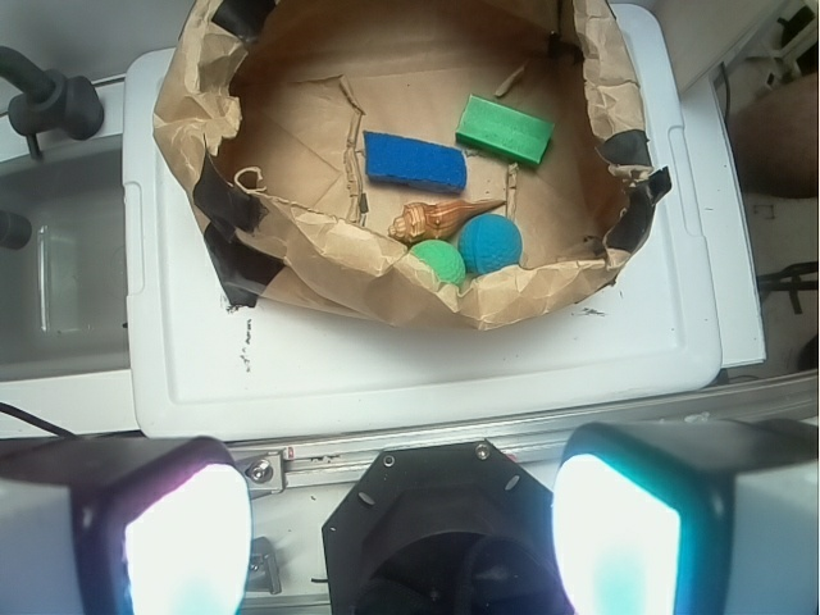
Prompt: dist the blue slab at x=423, y=165 to the green block at x=491, y=127, in inches? Just the number.
Response: 2.2

Prompt: What's the depth to the blue slab, in inches? Just the number.
Response: 11.2

Prompt: Depth estimate for the green block at x=491, y=127, please. Answer in inches. Just the number.
Response: 11.4

Prompt: Guess the length of the blue slab. Answer in inches. Just the number.
Response: 2.7

Prompt: Find the true width of the blue slab. Answer in inches. Just the number.
Response: 1.2

